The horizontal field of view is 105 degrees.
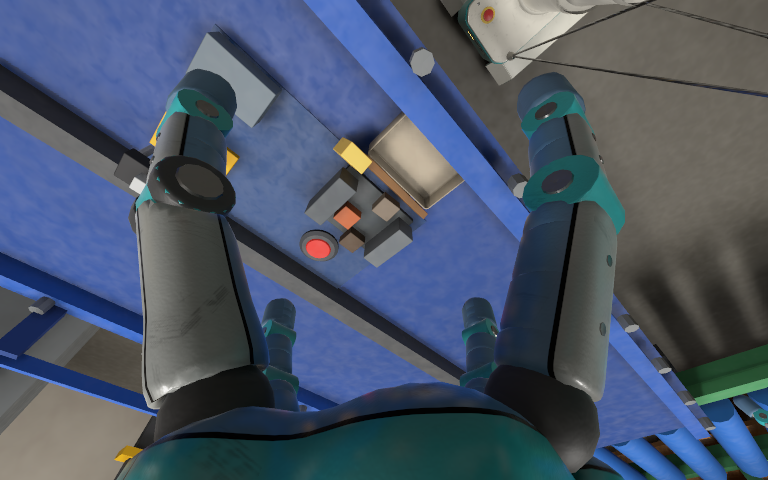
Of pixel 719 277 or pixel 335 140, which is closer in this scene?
pixel 335 140

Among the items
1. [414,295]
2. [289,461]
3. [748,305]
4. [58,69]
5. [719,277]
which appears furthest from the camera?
[748,305]

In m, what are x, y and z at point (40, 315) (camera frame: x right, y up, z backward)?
(-1.049, -0.230, -0.905)

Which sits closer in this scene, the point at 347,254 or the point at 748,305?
the point at 347,254

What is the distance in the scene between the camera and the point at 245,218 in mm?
794

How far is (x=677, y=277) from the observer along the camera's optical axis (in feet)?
6.726

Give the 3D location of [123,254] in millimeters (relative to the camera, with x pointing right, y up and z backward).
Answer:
(-780, -43, -887)

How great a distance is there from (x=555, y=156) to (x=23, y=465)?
4.457 meters

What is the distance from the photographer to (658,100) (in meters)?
1.382

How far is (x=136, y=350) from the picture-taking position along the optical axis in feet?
8.898

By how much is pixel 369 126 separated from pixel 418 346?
80.1 centimetres

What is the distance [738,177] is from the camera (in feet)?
5.259

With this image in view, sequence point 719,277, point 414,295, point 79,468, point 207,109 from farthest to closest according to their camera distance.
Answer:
1. point 79,468
2. point 719,277
3. point 414,295
4. point 207,109

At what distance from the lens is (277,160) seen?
69.5cm

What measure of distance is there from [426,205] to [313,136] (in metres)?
0.306

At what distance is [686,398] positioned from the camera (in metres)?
1.169

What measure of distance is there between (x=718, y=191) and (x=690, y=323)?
1.284 meters

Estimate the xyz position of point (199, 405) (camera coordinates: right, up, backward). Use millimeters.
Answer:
(-25, -22, -40)

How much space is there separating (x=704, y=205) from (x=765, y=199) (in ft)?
1.037

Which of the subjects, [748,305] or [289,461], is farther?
[748,305]

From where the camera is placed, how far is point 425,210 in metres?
0.776

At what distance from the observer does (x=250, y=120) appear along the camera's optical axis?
0.599m

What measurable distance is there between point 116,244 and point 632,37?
2048mm
